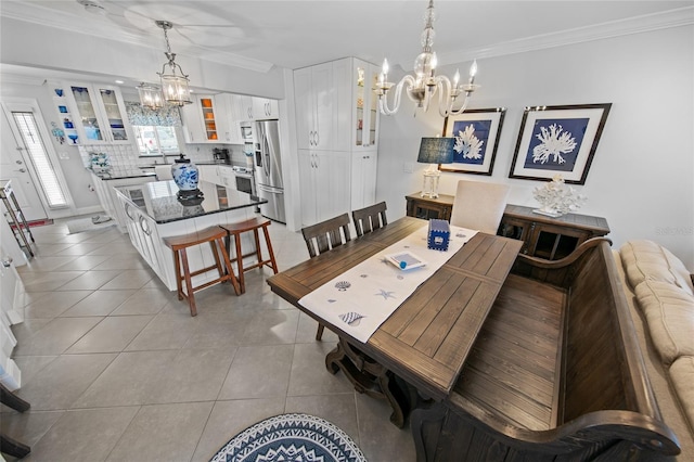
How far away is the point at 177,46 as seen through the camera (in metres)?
2.53

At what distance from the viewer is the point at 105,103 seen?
4.55 metres

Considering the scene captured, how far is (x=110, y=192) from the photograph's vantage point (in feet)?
12.5

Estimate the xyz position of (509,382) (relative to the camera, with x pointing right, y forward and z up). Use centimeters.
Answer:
(72, 109, -67)

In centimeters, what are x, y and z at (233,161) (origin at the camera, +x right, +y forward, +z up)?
(-283, 613, 175)

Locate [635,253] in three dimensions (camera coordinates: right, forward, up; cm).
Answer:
(173, 147, -13)

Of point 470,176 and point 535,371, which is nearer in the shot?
point 535,371

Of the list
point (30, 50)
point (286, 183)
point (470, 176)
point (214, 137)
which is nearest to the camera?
point (30, 50)

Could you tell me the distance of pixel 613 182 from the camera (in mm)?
2266

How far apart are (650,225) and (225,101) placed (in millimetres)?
6494

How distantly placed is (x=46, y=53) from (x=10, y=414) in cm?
255

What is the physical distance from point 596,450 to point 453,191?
9.18 feet

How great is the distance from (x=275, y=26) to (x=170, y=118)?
4.72 m

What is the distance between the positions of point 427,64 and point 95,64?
2.85 m

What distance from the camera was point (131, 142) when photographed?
486 centimetres

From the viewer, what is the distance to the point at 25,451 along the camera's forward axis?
1.22 meters

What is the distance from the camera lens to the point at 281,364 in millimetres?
1752

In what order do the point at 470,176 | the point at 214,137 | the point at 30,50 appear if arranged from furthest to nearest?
the point at 214,137 → the point at 470,176 → the point at 30,50

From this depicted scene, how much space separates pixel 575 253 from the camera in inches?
63.4

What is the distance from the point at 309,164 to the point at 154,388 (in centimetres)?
313

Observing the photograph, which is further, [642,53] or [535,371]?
[642,53]

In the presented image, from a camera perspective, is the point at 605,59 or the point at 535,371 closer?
the point at 535,371

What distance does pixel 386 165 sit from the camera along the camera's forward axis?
363 centimetres
